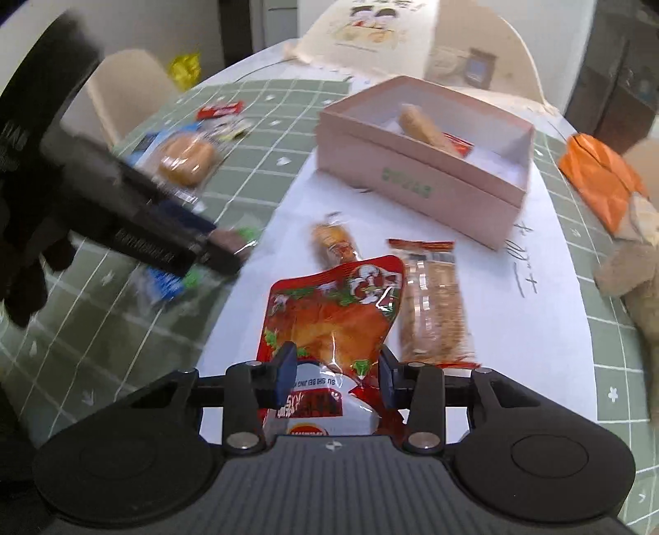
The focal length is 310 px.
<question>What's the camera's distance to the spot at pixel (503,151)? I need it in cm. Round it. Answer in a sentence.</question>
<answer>The distance between the lens and the spot at pixel (503,151) is 35cm.</answer>
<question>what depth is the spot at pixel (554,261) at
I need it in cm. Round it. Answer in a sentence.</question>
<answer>From the viewpoint of this photo, the spot at pixel (554,261) is 24cm away.</answer>
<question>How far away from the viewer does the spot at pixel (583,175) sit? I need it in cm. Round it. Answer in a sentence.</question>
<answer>From the lens, the spot at pixel (583,175) is about 31cm away.</answer>
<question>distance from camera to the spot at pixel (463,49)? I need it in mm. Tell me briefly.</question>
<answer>The spot at pixel (463,49) is at a depth of 534mm.</answer>
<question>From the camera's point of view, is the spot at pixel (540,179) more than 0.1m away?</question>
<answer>yes</answer>
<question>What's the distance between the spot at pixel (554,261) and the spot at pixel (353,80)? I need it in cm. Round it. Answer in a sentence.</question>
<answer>The segment joining the spot at pixel (554,261) and the spot at pixel (353,80) has a length of 50cm.</answer>
